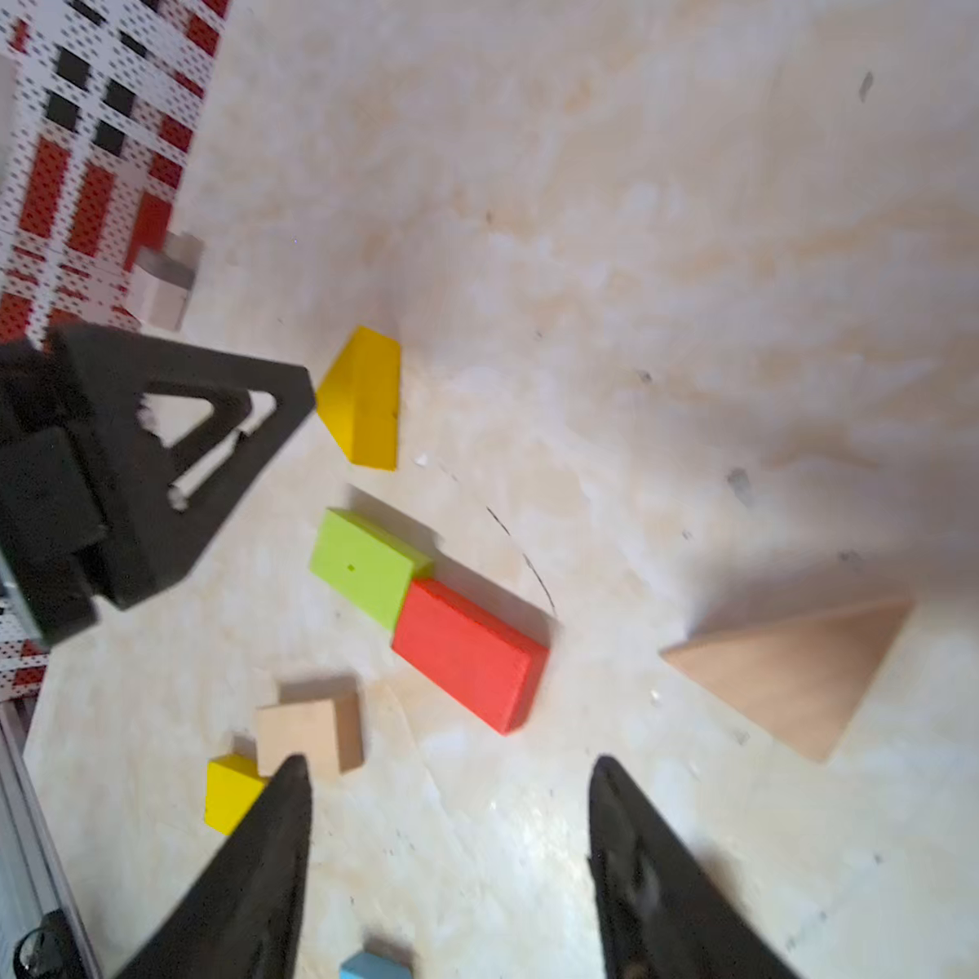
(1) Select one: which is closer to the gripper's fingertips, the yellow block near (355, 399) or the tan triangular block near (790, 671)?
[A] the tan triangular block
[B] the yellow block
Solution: [A] the tan triangular block
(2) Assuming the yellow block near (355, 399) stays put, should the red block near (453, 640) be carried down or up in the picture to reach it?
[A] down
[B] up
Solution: [B] up
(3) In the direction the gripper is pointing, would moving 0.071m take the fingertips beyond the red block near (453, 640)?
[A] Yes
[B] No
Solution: [B] No
